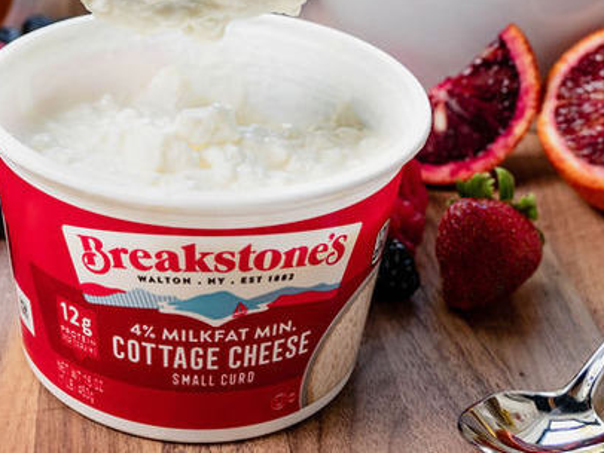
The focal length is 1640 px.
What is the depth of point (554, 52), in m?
0.558
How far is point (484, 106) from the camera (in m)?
0.545
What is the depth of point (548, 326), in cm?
47.9
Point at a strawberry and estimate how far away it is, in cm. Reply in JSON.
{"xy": [487, 242], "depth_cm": 47.2}
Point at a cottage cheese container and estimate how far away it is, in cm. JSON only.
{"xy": [198, 216], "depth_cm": 39.8}
